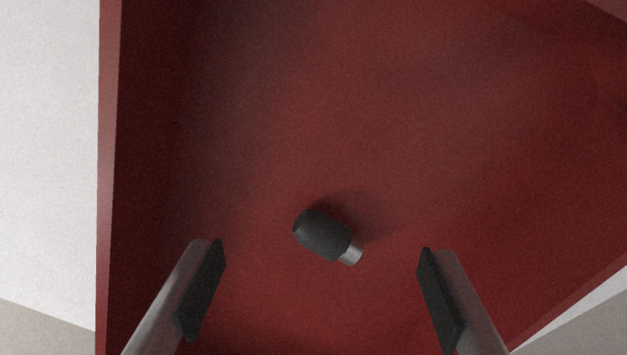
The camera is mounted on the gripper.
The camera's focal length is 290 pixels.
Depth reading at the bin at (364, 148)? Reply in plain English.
It's about 149 millimeters away.
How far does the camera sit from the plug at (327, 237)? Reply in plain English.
Its depth is about 153 millimeters.
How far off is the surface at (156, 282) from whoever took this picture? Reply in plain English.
I'd estimate 208 millimeters.
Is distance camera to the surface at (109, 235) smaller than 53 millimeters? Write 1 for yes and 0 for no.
0
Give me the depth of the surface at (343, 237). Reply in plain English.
Looks like 156 millimeters.
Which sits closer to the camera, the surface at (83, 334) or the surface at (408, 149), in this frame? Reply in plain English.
The nearer one is the surface at (408, 149).
